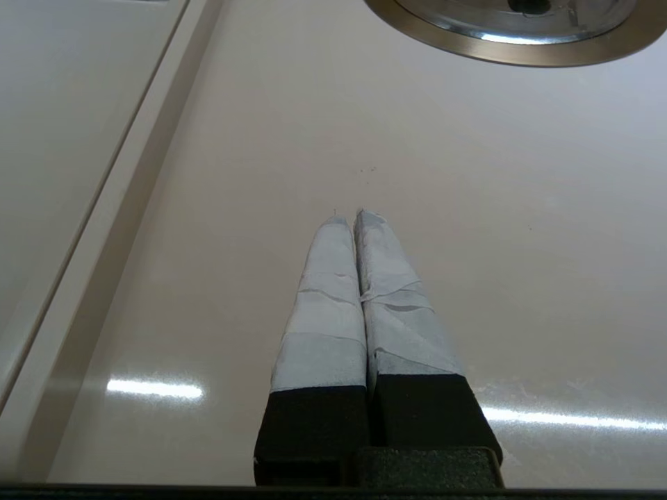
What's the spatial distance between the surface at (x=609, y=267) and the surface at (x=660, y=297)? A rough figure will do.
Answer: My estimate is 3cm.
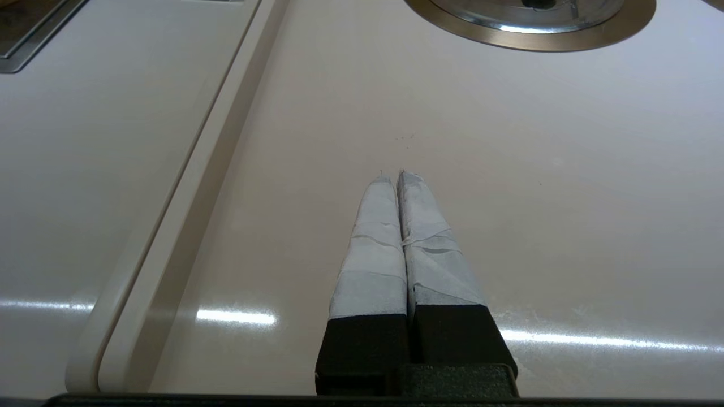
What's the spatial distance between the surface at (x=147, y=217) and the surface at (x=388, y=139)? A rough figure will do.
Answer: My estimate is 19cm.
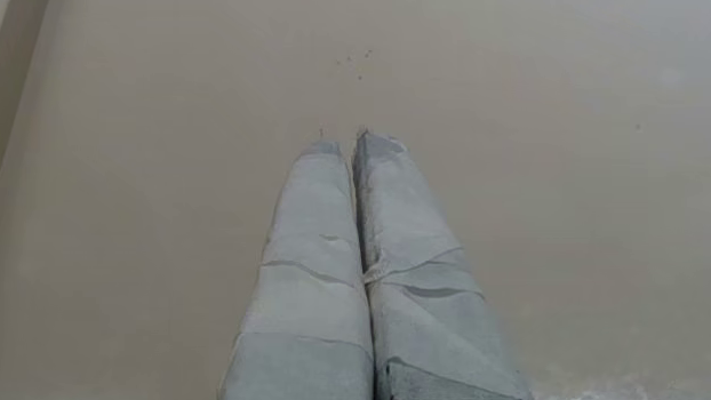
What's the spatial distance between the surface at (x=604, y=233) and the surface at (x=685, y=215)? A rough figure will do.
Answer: My estimate is 3cm.
